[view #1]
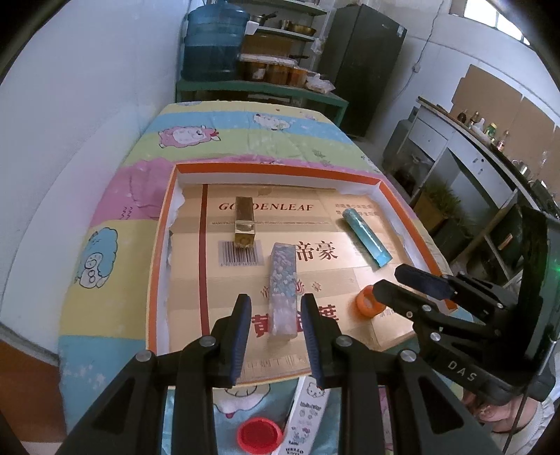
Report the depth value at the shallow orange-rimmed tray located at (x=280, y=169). 26.1 centimetres.
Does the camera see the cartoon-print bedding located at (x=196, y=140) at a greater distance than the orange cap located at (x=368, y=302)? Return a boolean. True
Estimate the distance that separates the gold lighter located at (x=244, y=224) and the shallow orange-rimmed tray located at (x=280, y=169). 11.0 centimetres.
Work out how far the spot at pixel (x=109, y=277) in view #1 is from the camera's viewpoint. 15.3 centimetres.
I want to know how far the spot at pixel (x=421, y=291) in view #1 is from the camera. 15.9 centimetres.
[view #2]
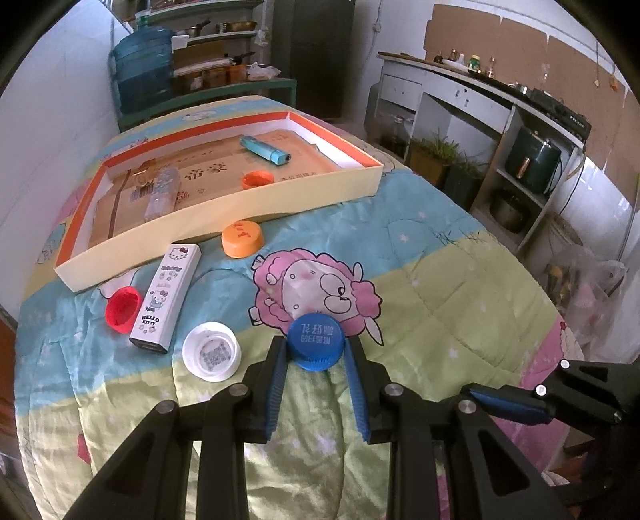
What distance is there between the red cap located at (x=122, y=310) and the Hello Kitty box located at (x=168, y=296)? 4.0 centimetres.
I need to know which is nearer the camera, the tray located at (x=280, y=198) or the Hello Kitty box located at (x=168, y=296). The Hello Kitty box.
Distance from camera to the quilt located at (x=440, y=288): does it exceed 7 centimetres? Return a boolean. True
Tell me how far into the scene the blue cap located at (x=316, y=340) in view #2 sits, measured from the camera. 11.9 centimetres.
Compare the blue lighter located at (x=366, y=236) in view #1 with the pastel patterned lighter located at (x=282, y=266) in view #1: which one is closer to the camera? The pastel patterned lighter.
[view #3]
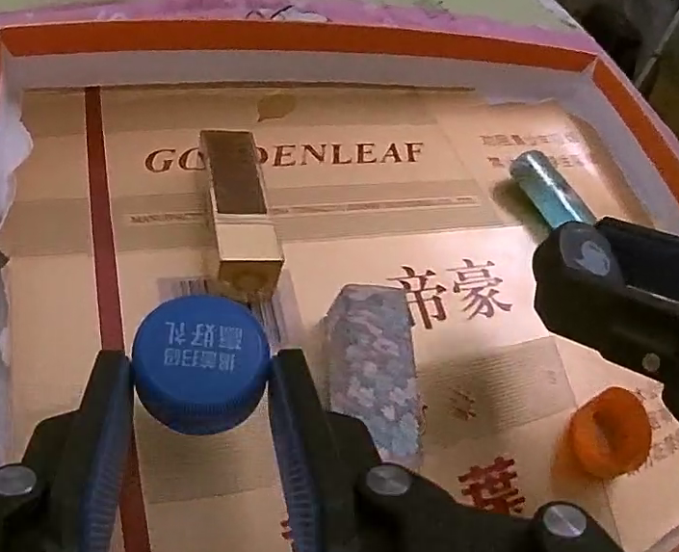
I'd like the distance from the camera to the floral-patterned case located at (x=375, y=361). 15.6 centimetres.
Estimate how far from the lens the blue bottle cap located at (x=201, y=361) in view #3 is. 11.7 centimetres.
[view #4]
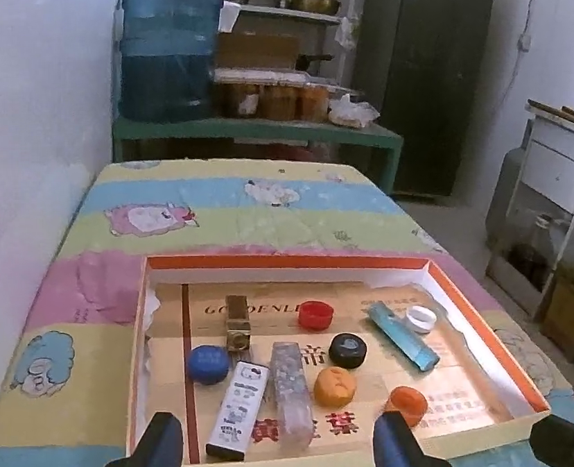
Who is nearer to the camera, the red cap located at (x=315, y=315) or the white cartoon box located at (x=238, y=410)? The white cartoon box.
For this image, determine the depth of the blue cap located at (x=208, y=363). 28.7 centimetres.
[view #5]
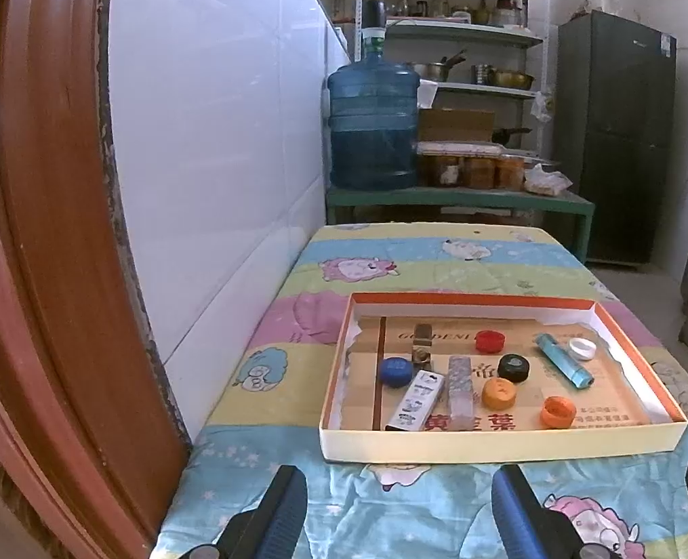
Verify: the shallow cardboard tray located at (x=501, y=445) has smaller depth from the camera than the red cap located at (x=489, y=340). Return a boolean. True
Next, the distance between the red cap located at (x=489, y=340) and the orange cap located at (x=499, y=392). 8.2 centimetres.
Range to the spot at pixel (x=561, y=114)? 197.8 centimetres.
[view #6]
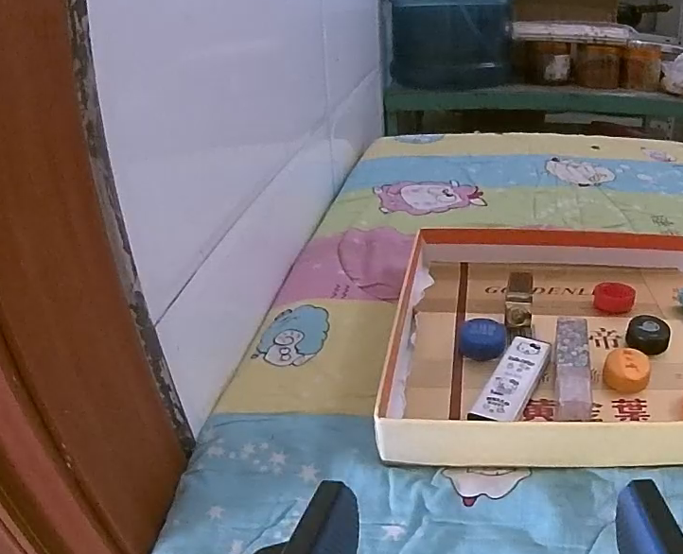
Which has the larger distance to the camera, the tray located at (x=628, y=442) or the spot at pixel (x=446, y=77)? The spot at pixel (x=446, y=77).
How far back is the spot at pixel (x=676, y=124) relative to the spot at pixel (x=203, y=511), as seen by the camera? 179.0 centimetres.
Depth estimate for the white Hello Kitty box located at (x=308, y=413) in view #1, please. 11.8 centimetres.
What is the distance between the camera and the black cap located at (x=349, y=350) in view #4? 32.2 centimetres.
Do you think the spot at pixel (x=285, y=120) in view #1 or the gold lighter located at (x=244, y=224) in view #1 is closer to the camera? The gold lighter located at (x=244, y=224) in view #1.
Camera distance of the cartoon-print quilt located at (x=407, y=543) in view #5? 21.3 centimetres.
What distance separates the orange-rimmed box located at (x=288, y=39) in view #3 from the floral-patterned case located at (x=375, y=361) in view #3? 14.0 centimetres.
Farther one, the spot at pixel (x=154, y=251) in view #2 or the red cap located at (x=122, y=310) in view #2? The spot at pixel (x=154, y=251) in view #2.
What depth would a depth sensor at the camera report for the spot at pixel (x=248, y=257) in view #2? 16.4 centimetres.
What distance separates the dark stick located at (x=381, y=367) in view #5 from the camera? 36.6 centimetres.
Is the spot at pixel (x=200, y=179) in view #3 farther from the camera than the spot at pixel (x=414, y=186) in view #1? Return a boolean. False
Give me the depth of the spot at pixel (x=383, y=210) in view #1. 29.7 centimetres.
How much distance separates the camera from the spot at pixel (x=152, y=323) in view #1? 12.0 centimetres.
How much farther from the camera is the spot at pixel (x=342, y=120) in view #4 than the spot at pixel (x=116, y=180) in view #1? 97.6 centimetres.
